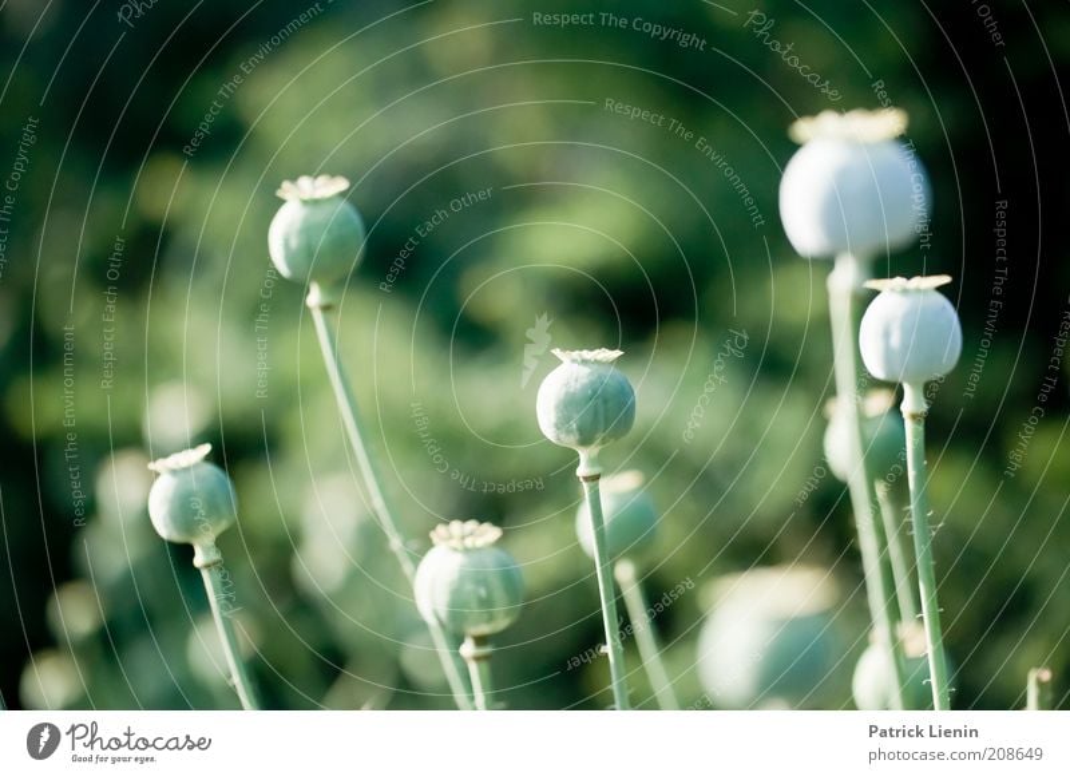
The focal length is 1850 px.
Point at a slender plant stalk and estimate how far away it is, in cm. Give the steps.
Location: (856, 471)
Endpoints: (836, 258), (892, 708)
Size in the image = √((892 - 836)² + (708 - 258)²) = 453 px
Physical size ≈ 11.6 cm
Distance from the camera = focal length × physical size / size in the image = 1850 × 11.6 / 453 = 47.4 cm
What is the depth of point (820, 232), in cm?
44.8
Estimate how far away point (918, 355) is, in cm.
44.6
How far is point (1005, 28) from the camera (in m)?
0.696
